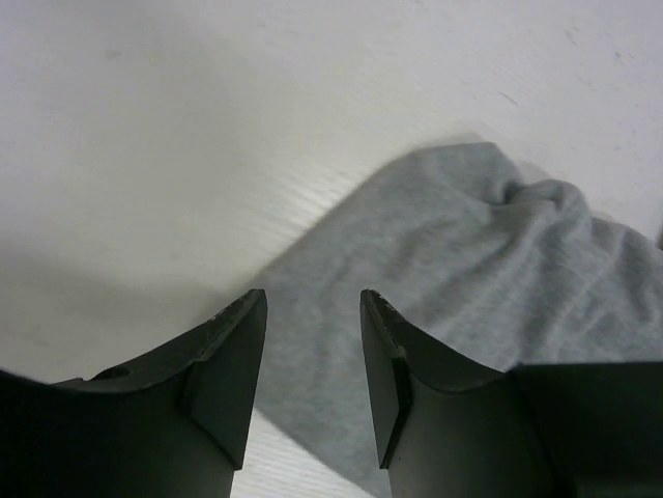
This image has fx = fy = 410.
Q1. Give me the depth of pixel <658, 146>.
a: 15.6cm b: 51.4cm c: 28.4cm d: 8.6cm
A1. c: 28.4cm

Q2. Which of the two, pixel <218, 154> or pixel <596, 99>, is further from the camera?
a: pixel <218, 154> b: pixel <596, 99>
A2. b: pixel <596, 99>

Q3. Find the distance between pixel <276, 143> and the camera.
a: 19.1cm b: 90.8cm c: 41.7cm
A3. a: 19.1cm

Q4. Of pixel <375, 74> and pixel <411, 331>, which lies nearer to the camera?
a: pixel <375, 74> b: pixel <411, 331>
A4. b: pixel <411, 331>

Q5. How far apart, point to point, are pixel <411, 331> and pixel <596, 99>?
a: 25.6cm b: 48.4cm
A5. a: 25.6cm

